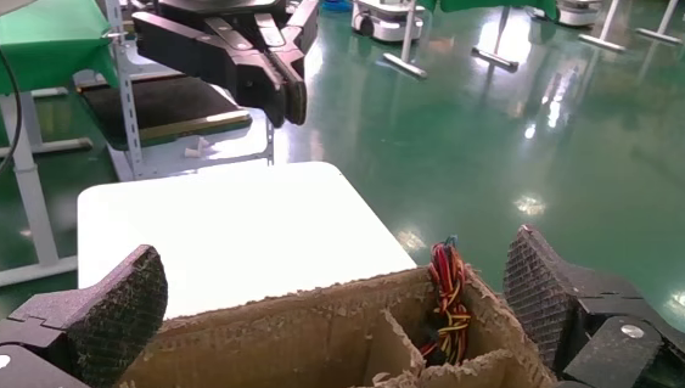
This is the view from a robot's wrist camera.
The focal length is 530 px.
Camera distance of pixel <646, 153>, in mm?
roughly 3034mm

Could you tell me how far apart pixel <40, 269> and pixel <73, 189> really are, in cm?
roughly 60.8cm

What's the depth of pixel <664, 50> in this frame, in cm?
roughly 474.4cm

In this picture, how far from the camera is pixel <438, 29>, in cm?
roughly 497.7cm

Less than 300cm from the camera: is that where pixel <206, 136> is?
yes

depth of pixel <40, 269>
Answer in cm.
roughly 160.7cm

